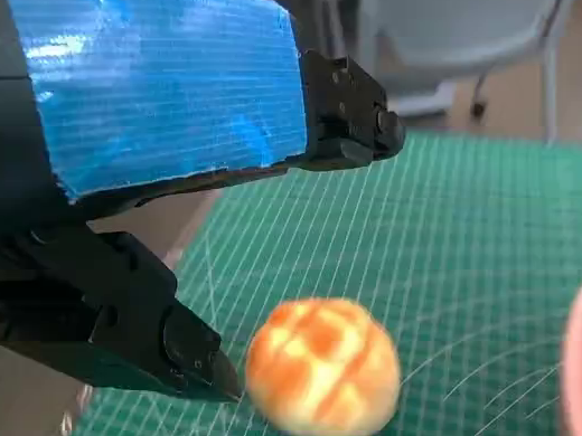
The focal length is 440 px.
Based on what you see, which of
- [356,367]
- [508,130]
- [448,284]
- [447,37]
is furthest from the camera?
[508,130]

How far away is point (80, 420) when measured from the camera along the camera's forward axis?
248mm

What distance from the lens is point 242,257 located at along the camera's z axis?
314 millimetres

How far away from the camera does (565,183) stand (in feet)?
1.024

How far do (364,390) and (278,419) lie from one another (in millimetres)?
43

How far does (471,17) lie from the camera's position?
0.874 m

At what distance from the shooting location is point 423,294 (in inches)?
10.59

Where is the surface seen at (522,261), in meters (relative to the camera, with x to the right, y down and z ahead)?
(0.148, 0.028, 0.273)

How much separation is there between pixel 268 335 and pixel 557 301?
173 mm

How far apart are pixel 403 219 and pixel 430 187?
0.040 m

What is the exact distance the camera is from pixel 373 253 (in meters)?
0.298

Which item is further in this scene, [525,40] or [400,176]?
[525,40]

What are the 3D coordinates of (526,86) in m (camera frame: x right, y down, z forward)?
(0.803, -0.448, 1.476)

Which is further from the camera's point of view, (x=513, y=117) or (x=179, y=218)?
(x=513, y=117)

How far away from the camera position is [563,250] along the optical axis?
0.896 ft

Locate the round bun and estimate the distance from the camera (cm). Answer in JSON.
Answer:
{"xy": [324, 370], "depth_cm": 19.5}

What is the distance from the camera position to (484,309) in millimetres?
255

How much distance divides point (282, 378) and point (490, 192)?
0.213m
